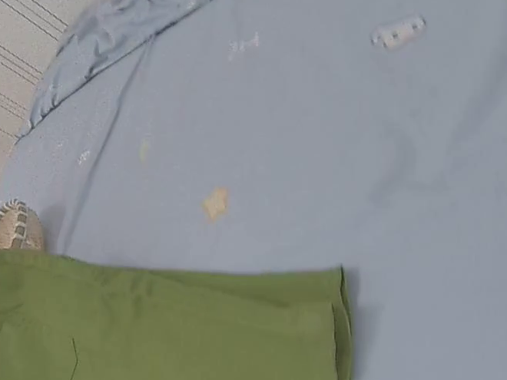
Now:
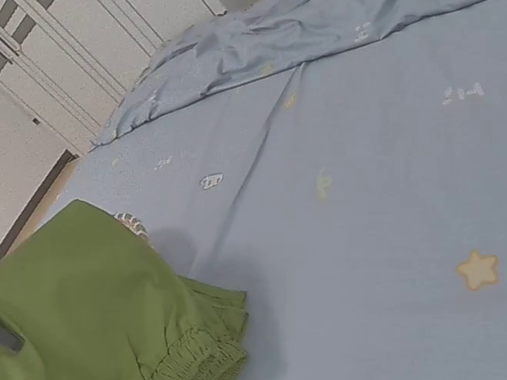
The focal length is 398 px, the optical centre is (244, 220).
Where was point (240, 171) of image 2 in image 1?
[98, 146]
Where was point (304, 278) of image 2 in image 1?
[120, 229]
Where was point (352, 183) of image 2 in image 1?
[159, 143]
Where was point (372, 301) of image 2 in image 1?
[154, 240]
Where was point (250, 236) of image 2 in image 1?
[97, 201]
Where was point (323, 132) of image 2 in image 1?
[151, 101]
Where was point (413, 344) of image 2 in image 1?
[171, 269]
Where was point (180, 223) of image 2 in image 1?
[61, 198]
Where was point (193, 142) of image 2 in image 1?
[77, 124]
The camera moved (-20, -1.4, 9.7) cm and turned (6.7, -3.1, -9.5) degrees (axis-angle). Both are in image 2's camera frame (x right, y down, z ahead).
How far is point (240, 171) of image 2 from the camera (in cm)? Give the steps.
Match in image 1: (98, 146)
Lens distortion: too large to triangulate
Depth ≈ 61.9 cm
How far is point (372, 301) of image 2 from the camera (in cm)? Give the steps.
Match in image 1: (154, 240)
Lens distortion: too large to triangulate
Depth ≈ 34.5 cm
